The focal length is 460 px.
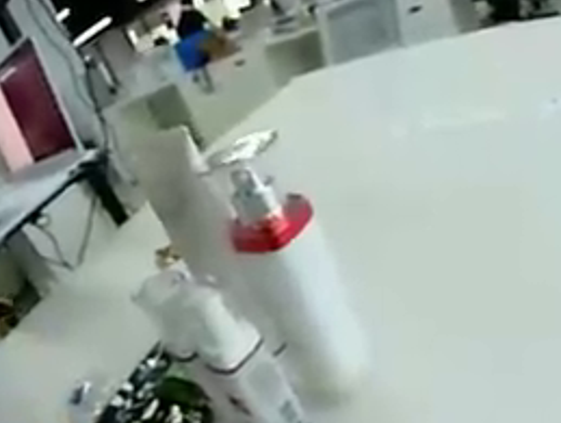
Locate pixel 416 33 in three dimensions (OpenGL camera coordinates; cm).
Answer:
(71.8, 91.9, -217.6)

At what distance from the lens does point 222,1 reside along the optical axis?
5.119m

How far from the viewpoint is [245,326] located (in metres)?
0.220

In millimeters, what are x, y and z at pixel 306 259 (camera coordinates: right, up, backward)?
(13, -24, -229)

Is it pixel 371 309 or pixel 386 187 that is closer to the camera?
pixel 371 309

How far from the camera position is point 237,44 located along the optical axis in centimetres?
306.0

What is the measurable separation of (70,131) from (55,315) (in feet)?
1.073

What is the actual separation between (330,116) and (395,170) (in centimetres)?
32.5

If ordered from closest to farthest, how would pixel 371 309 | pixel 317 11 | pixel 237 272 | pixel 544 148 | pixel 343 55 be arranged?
pixel 237 272, pixel 371 309, pixel 544 148, pixel 317 11, pixel 343 55

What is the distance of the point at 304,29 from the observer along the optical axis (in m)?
2.622

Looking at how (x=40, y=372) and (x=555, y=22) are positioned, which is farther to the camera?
(x=555, y=22)

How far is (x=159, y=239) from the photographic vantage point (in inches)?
25.07

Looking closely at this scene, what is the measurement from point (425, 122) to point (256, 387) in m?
0.503

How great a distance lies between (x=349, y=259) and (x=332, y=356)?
0.162 meters

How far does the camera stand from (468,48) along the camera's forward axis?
2.938 feet

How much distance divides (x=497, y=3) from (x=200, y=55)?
2.230 meters

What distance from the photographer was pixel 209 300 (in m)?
0.212

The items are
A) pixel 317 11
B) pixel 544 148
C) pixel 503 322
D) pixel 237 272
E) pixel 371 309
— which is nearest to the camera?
pixel 237 272

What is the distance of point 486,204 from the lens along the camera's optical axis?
0.391m

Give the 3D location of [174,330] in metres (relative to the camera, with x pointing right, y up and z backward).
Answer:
(-0.054, -0.061, -0.226)

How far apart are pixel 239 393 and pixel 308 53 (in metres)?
2.647

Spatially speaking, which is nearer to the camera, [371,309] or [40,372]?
[371,309]

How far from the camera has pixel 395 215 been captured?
0.441 metres
